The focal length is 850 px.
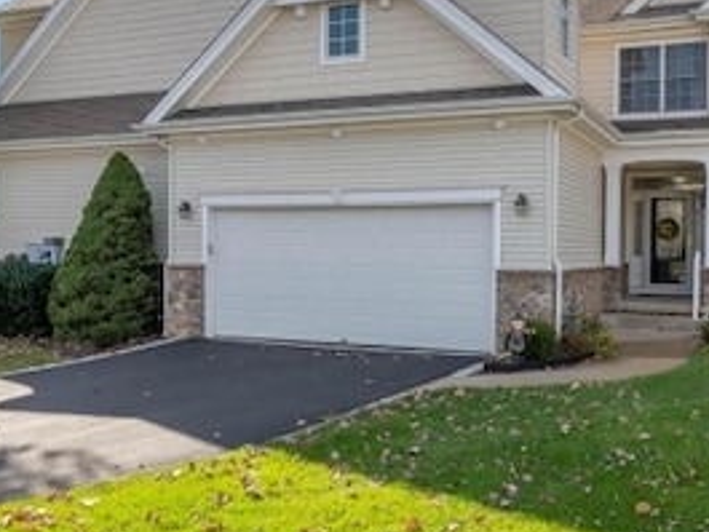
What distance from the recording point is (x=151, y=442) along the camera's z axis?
8308mm

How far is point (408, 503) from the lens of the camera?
238 inches

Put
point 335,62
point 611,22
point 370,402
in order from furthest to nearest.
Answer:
1. point 611,22
2. point 335,62
3. point 370,402

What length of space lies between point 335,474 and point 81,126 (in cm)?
1344

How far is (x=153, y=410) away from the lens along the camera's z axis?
978 cm

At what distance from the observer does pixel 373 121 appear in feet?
44.3

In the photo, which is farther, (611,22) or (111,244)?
(611,22)

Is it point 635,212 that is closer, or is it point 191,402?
point 191,402

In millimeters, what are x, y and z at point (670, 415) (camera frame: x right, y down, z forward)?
(3126, 1478, 8213)

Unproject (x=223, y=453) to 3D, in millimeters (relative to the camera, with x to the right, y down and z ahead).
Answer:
(-1167, 1692, 7790)

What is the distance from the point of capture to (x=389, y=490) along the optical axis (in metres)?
6.37

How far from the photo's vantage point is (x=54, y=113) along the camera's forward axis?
769 inches

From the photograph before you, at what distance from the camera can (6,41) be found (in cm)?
2264

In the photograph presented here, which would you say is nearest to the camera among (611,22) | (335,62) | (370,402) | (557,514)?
(557,514)

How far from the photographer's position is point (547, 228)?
12.5 metres

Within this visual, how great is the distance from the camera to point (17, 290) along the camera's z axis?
53.5 feet

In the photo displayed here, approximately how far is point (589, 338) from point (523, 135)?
10.5 ft

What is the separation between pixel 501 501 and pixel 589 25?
15562 millimetres

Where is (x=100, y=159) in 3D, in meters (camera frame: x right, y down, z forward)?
(-5.09, -2.16, 17.73)

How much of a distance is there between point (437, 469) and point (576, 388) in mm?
3661

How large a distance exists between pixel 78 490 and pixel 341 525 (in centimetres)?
236

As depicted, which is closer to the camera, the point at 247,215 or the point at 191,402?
the point at 191,402

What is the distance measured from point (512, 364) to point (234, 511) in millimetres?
6609
